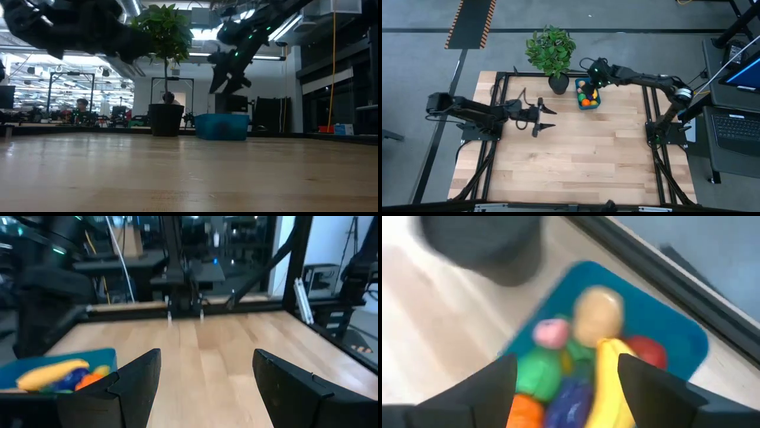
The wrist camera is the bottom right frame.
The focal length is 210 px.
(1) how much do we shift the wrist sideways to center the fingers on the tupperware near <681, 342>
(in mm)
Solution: right: 99
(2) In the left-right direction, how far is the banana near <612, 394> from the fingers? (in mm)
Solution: right: 39
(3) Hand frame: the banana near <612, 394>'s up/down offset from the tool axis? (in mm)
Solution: down: 50
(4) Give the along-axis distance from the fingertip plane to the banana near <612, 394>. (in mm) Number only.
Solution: 44
